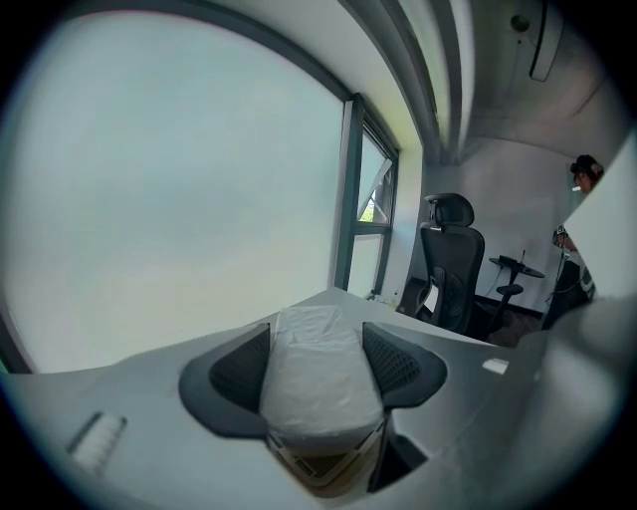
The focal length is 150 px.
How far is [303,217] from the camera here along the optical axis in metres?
0.725

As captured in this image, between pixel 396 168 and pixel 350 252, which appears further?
pixel 396 168

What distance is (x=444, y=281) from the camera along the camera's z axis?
29.09 inches

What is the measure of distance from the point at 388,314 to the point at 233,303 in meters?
0.554

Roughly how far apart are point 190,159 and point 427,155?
8.401 ft

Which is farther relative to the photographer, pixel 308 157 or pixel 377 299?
pixel 377 299

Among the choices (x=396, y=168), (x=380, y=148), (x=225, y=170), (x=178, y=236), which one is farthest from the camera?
(x=396, y=168)

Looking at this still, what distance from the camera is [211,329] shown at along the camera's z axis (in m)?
0.483

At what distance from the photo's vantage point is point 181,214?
13.82 inches

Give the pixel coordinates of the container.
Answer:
(319,479)

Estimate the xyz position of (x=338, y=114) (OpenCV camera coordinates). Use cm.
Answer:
(13.2, -86.6, 73.7)

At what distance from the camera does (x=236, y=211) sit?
1.583 feet

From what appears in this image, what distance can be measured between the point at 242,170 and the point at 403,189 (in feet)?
4.973

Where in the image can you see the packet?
(321, 389)

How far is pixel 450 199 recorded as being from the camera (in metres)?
0.553

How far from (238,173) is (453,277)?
113.7cm

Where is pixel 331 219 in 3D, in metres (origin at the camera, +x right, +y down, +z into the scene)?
(0.086, -0.199, 0.893)

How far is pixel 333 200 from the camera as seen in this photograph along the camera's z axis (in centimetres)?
87.1

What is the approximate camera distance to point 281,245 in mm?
664
